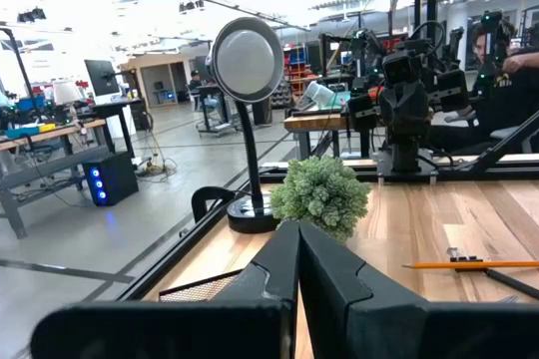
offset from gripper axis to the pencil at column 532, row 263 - 310 mm right, 175 mm down
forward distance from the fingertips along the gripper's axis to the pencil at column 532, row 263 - 243 mm
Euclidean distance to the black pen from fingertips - 393 mm
